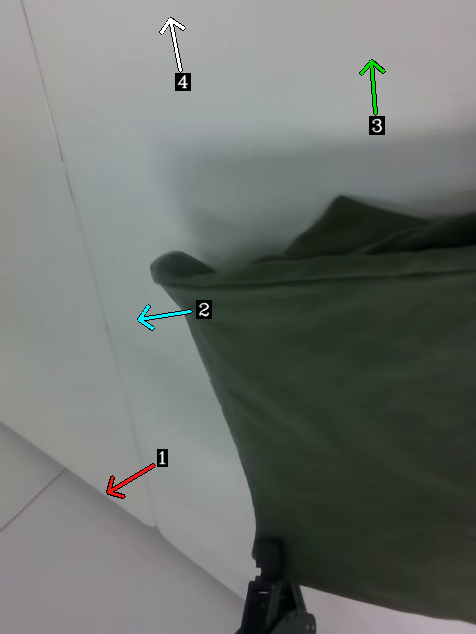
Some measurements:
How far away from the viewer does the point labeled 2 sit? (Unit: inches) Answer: 19.9
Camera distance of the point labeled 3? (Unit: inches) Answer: 9.7
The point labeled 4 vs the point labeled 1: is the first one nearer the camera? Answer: yes
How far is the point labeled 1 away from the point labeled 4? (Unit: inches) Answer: 29.1
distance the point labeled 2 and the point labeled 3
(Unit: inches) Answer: 12.3
